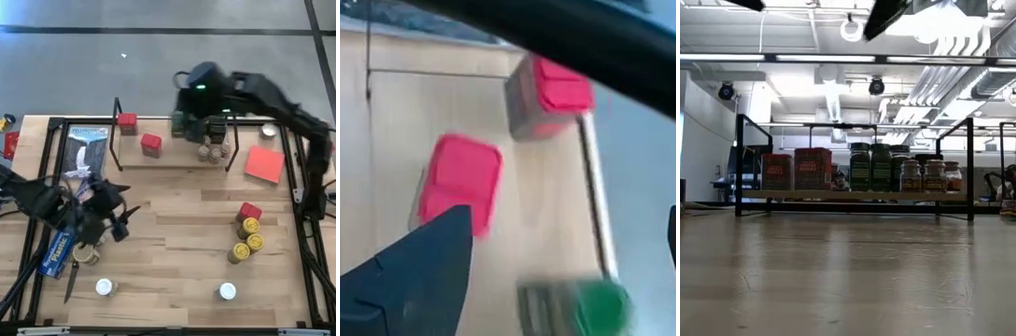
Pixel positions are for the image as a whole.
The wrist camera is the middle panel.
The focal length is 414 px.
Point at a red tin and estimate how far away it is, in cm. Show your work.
Location: (460, 180)
Edge pixels: (422, 178), (496, 191)
Size in the image = √((496 − 422)² + (191 − 178)²) = 75 px
Real size ≈ 4.9 cm
Depth = focal length × real size / size in the image = 414 × 4.9 / 75 = 27.0 cm
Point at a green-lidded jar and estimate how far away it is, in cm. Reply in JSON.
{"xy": [593, 308], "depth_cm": 25.6}
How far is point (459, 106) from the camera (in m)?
0.377
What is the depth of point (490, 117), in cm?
38.6
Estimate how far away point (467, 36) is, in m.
0.447
